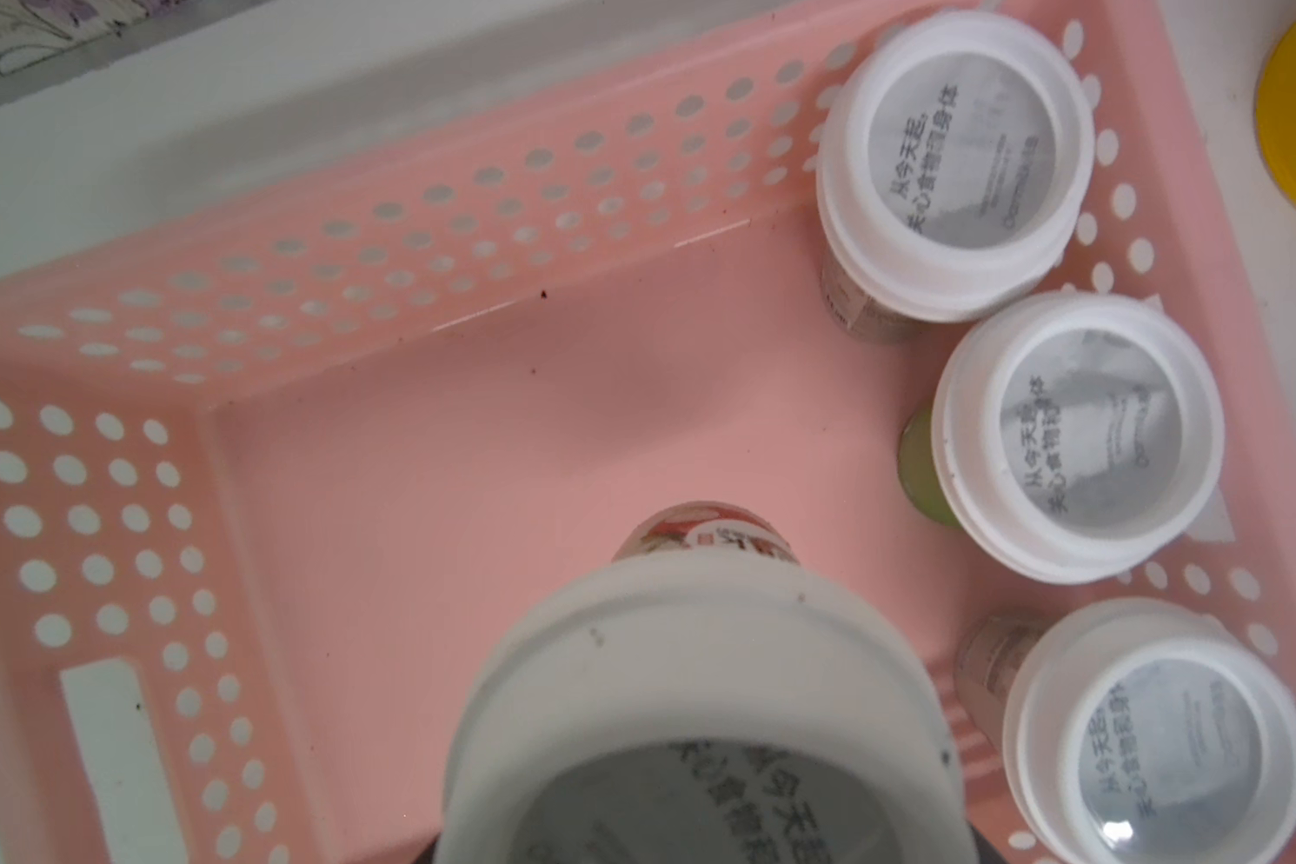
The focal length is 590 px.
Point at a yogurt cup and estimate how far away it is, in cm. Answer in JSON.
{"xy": [957, 144], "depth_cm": 15.3}
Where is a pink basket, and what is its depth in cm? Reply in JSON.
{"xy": [238, 484], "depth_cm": 22.9}
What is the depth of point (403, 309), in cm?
21.2
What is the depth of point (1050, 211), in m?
0.15
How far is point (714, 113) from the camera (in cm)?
17.0
